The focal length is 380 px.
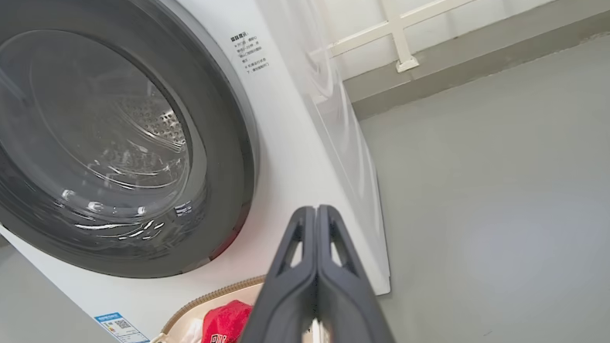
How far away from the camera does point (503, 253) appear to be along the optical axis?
66.5 cm

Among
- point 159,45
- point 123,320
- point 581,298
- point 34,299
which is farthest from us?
point 34,299

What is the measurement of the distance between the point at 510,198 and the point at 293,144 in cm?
51.0

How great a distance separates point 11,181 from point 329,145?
1.649ft

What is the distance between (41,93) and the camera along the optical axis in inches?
21.43

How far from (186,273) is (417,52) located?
1.219 m

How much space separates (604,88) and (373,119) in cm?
64.4

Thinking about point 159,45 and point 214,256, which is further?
point 214,256

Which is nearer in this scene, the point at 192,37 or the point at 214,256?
the point at 192,37

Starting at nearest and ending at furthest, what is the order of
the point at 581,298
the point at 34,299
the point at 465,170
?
the point at 581,298 < the point at 465,170 < the point at 34,299

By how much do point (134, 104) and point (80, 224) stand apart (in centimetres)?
23.6

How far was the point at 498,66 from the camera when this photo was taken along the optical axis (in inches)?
48.28

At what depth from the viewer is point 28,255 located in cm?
68.8

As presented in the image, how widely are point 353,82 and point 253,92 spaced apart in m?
1.062

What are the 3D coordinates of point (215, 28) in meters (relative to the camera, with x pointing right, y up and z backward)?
(-0.105, 0.166, -0.448)

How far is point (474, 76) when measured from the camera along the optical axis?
1250 mm

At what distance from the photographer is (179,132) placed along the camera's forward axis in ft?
1.810

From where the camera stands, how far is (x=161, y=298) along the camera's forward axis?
71.7 centimetres

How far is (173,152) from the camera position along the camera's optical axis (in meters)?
0.580

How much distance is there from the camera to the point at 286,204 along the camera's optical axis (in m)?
0.570

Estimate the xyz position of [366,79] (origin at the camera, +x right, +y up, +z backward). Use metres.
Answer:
(0.227, 0.344, -1.444)

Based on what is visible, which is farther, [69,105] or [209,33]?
[69,105]

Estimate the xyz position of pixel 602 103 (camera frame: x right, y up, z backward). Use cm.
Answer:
(70.3, 16.0, -88.9)
